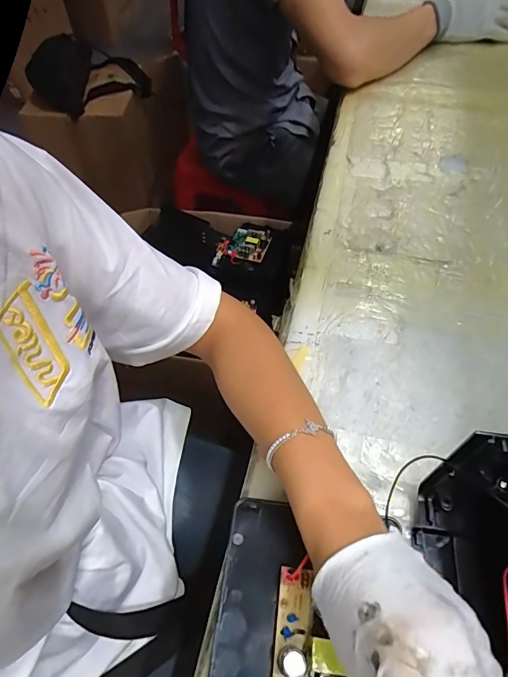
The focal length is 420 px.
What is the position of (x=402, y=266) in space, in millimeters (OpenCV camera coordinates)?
(171, -83, 486)

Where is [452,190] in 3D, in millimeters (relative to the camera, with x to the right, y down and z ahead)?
(262, -196, 558)

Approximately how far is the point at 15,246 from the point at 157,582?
1.271 ft

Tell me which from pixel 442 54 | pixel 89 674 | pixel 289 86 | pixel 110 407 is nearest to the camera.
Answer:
pixel 110 407

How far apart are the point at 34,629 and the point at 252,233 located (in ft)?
2.85

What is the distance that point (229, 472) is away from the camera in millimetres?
578

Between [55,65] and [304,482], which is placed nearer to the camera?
[304,482]

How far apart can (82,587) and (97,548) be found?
0.104ft

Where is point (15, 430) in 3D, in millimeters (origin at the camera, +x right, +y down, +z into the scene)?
(-146, 57, 258)

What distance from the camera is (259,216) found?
3.626 ft

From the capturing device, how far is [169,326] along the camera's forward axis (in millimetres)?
358

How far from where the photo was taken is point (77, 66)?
3.573 ft

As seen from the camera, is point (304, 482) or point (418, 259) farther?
point (418, 259)

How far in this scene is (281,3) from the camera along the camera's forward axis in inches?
27.20

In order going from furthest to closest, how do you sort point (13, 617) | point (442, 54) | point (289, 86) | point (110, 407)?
1. point (289, 86)
2. point (442, 54)
3. point (110, 407)
4. point (13, 617)

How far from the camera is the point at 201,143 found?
1.06 m

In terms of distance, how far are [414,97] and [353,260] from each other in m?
0.39

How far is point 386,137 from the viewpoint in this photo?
0.64 m

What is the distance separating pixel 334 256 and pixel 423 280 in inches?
4.06

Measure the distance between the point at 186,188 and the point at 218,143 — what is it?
0.630 feet

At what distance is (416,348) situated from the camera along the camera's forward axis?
42.6 cm

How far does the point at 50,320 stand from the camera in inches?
10.91

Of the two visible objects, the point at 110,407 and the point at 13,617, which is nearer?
the point at 13,617
